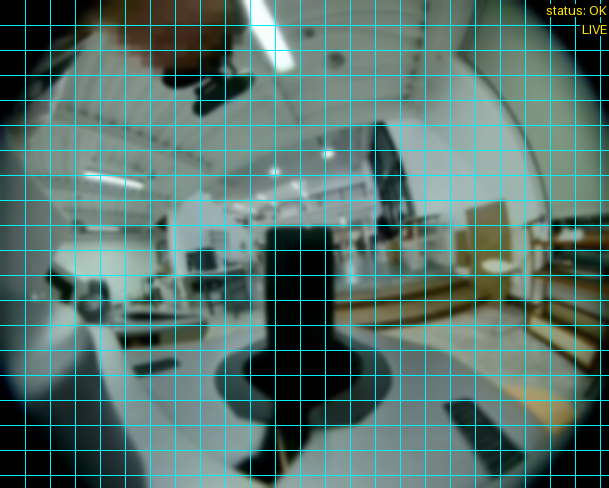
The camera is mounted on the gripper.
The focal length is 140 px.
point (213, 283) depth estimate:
10.1 ft
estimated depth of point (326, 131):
6.4 ft
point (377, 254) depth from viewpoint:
10.2 ft
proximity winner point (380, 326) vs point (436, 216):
point (380, 326)
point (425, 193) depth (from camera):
6.9 ft
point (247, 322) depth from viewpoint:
6.0 ft
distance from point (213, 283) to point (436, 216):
14.8 ft
